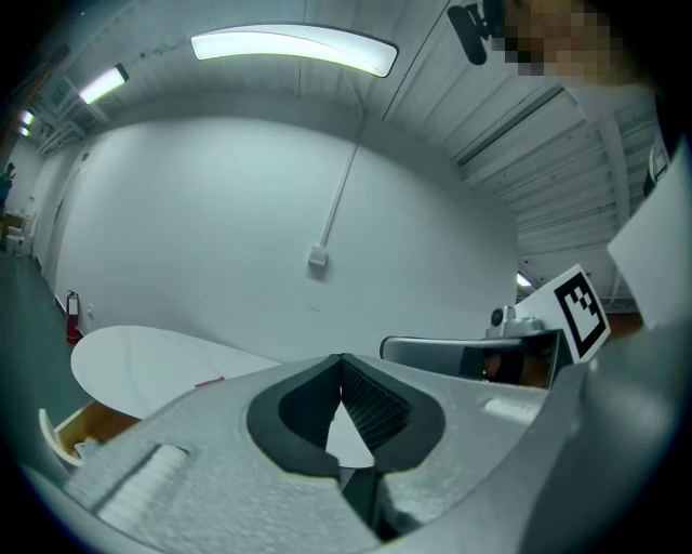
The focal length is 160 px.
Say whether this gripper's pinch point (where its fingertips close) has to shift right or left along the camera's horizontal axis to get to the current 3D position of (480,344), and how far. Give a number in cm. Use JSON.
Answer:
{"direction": "right", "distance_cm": 7.9}

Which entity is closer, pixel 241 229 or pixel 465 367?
pixel 465 367

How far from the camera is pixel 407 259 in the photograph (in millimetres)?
964

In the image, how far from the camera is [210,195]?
73.6 cm

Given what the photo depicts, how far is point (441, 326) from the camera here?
1.00m

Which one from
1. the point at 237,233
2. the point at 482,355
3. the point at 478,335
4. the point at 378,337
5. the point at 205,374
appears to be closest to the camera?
the point at 482,355

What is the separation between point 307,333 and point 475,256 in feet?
4.51

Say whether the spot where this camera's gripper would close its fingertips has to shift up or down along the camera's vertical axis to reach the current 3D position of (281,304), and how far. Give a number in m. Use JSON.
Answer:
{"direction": "down", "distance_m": 0.093}

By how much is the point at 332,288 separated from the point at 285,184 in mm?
647

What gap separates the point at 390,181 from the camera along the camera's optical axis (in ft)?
3.23

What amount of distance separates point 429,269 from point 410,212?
0.40 metres

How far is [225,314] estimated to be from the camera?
71.7 cm

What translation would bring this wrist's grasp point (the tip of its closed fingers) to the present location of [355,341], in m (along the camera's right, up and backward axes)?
(0.049, -0.308, -0.748)

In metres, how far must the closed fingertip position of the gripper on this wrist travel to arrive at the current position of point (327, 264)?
0.76

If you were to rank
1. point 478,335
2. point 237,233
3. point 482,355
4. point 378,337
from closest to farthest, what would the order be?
1. point 482,355
2. point 237,233
3. point 378,337
4. point 478,335

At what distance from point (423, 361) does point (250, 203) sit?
1001mm

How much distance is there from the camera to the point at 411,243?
979 mm

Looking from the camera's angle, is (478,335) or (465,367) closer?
(465,367)

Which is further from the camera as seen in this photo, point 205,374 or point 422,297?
point 422,297

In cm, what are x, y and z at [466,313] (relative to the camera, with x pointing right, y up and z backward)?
(93.0, -28.9, -106.6)

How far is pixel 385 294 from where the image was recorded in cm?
91.5

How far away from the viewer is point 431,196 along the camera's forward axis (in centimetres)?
106.0

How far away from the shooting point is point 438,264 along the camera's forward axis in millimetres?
1021

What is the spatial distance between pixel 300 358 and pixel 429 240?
3.523 feet

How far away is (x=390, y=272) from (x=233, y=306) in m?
0.88

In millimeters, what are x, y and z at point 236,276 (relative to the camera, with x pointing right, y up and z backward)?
(-552, -5, -745)

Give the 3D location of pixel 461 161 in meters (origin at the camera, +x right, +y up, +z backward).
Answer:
(1.098, 1.076, -1.165)
